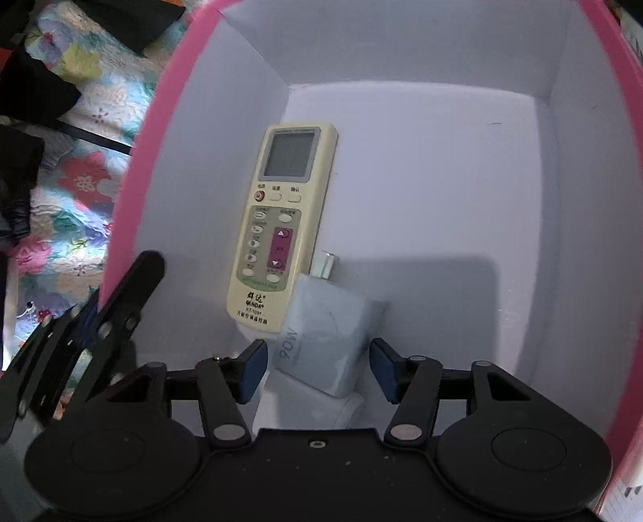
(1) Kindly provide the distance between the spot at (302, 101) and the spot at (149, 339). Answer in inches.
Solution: 7.7 in
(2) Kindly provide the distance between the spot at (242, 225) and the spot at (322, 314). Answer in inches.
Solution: 3.4 in
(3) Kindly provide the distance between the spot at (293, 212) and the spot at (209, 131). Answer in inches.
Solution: 2.8 in
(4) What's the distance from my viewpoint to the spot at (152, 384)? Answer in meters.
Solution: 0.073 m
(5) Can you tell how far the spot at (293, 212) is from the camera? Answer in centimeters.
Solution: 17.8 cm
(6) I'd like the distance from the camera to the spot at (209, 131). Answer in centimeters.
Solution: 15.2 cm
